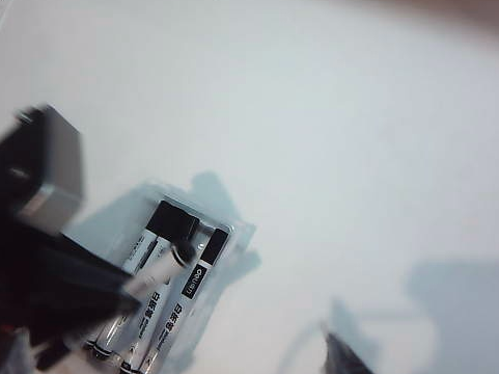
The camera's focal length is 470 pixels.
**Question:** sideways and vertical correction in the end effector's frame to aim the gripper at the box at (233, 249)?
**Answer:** It's 17 mm to the right and 219 mm down.

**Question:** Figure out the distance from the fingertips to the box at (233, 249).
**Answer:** 336 mm in a straight line.

